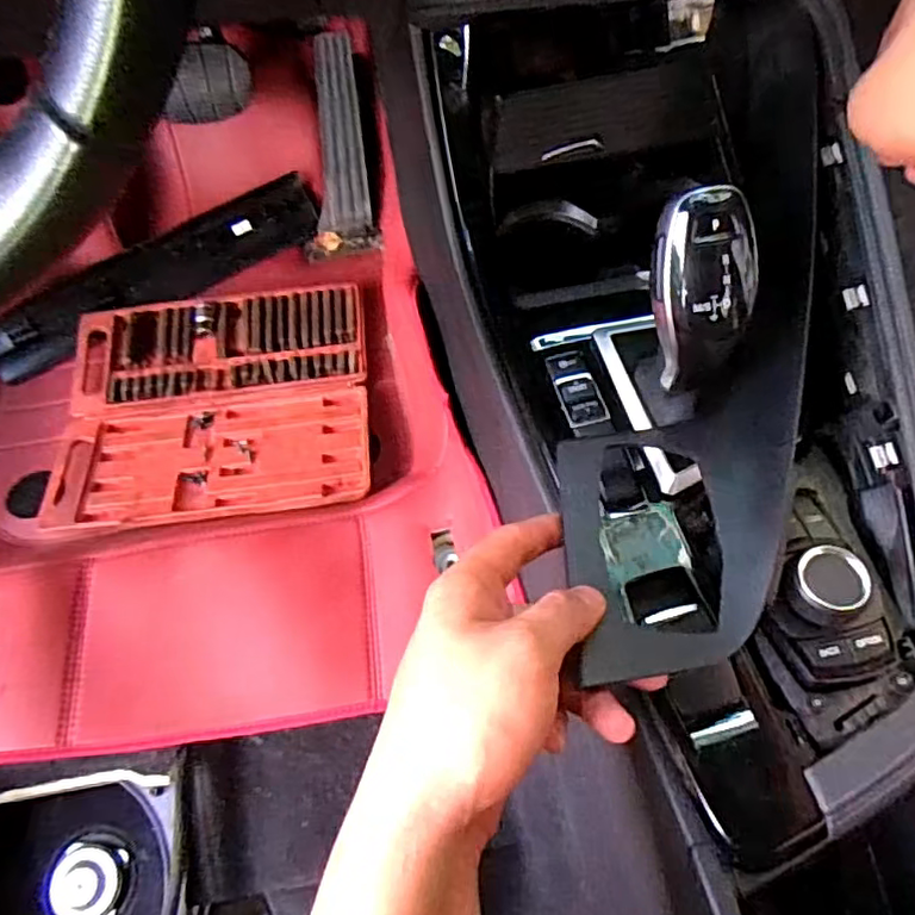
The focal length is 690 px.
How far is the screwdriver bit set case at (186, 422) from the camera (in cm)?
73.2
